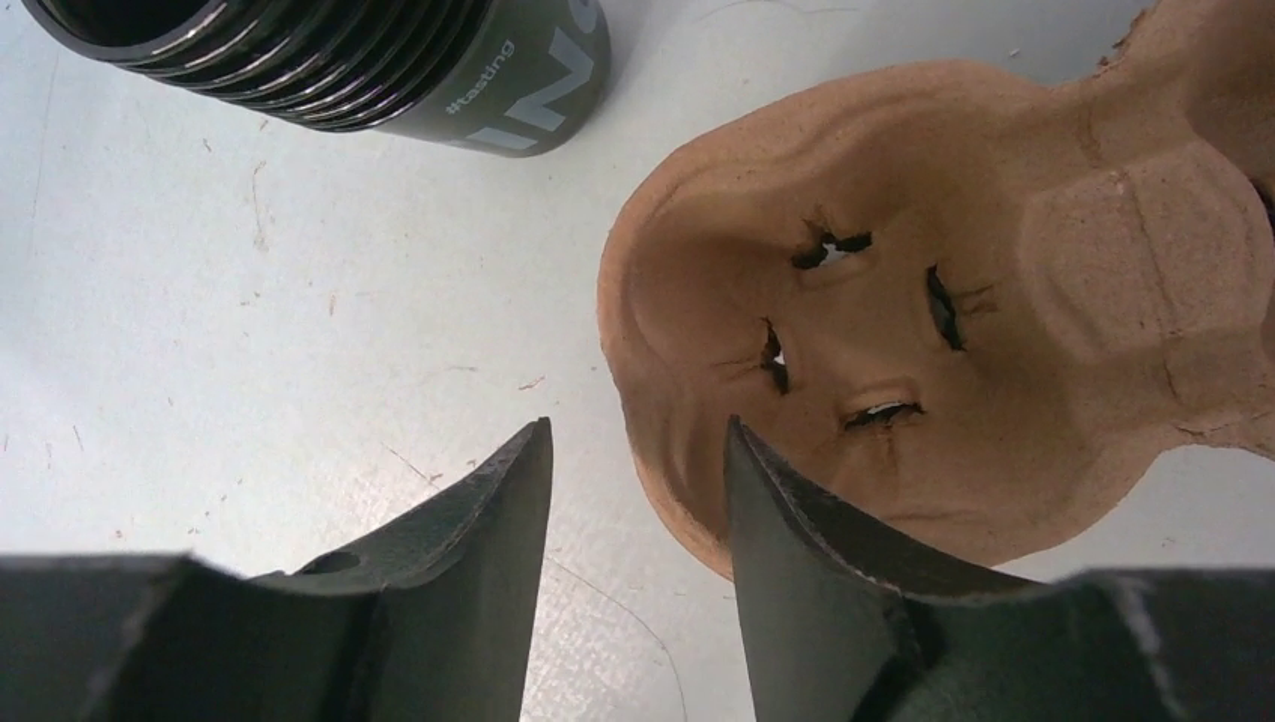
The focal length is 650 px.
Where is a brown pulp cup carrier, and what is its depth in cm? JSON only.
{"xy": [940, 269], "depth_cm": 14.9}
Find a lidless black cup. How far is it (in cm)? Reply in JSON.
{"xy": [471, 74], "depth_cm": 15.5}
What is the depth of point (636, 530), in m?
0.237
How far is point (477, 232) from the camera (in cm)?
25.2
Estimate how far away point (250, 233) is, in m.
0.294
